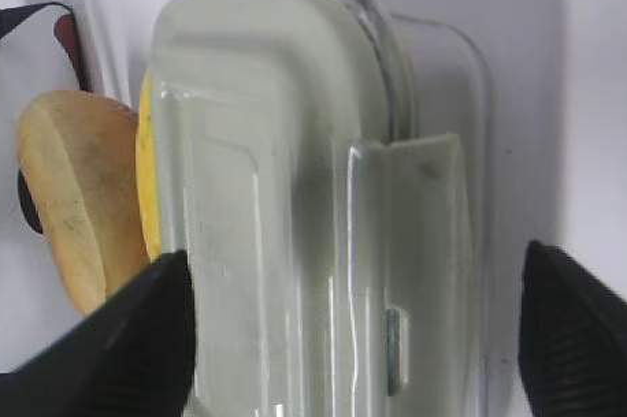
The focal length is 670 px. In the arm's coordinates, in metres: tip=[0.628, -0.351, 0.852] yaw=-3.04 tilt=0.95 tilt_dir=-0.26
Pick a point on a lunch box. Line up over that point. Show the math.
Lunch box: at (319, 261)
Where the gripper would land: (569, 235)
Error right in the picture ≈ -0.021 m
Error up in the picture ≈ -0.001 m
Picture right, in the arm's axes = (cos(yaw), sin(yaw)) = (cos(-3.04), sin(-3.04)) = (-0.995, -0.101)
Picture up, in the arm's axes = (-sin(yaw), cos(yaw)) = (0.101, -0.995)
Move = error right × picture right + error up × picture up = -0.021 × (-0.995, -0.101) + (-0.001) × (0.101, -0.995) = (0.021, 0.003) m
Goal = tip + move = (0.628, -0.351) + (0.021, 0.003) = (0.649, -0.348) m
Length of the move = √(0.021² + 0.003²) = 0.021 m
Already lined up (within 0.02 m)? 0.021 ≥ 0.02, so no
